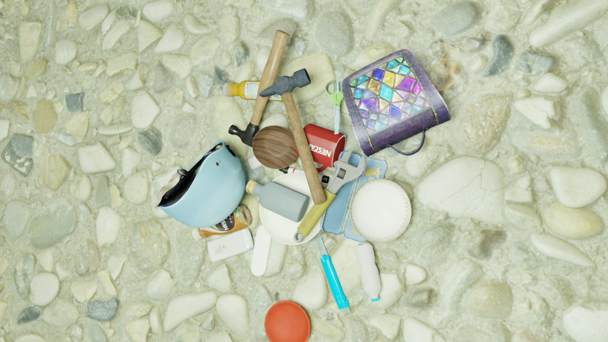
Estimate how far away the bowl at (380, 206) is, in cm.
102.2
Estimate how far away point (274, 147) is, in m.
1.095
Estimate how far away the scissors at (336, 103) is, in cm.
108.5
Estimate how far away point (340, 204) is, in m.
1.051
